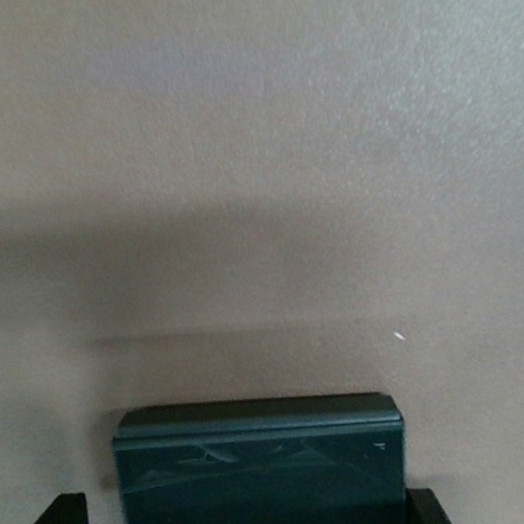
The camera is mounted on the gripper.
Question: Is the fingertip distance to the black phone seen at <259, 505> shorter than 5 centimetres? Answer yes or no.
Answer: Yes

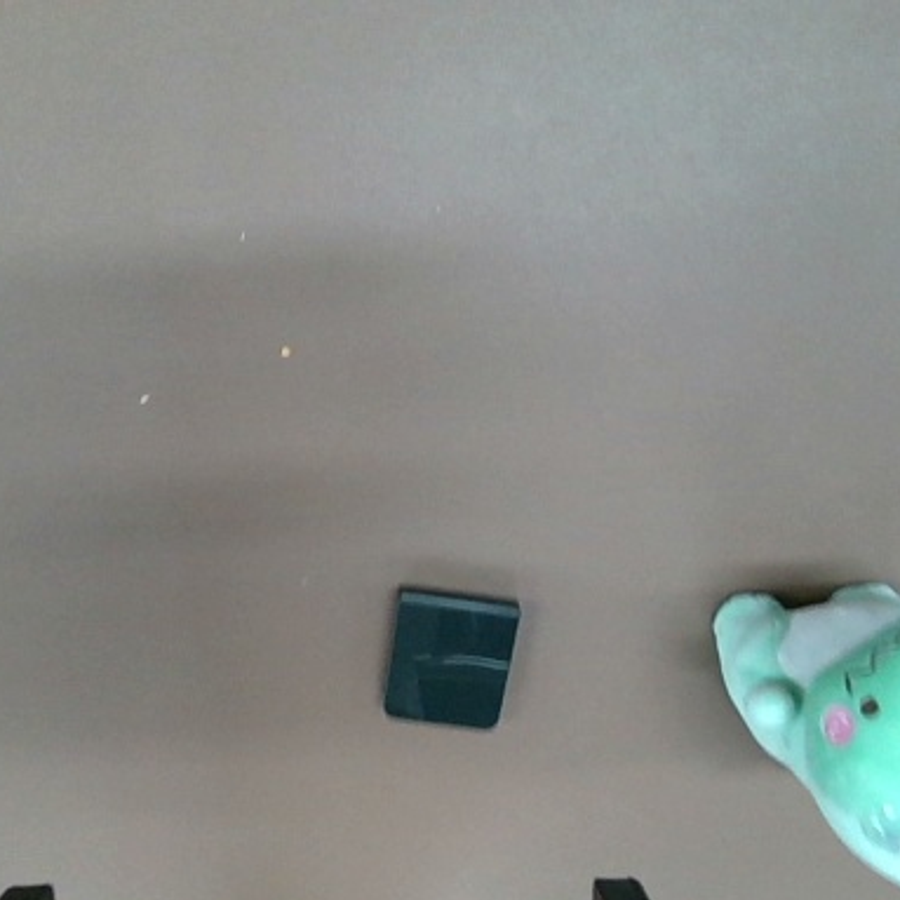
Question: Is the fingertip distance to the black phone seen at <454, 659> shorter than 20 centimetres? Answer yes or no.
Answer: No

